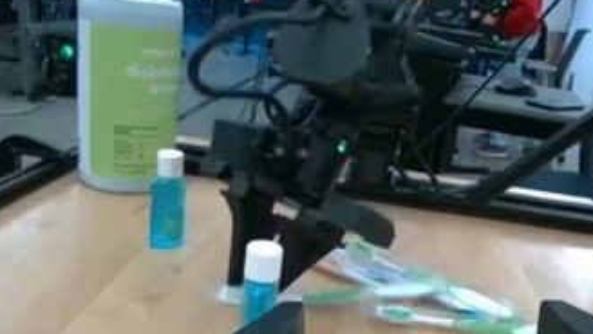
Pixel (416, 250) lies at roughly 0.614 m from the camera.
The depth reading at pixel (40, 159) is 0.712 m.
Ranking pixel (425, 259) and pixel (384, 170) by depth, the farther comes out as pixel (384, 170).
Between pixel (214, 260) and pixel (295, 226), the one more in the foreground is pixel (295, 226).
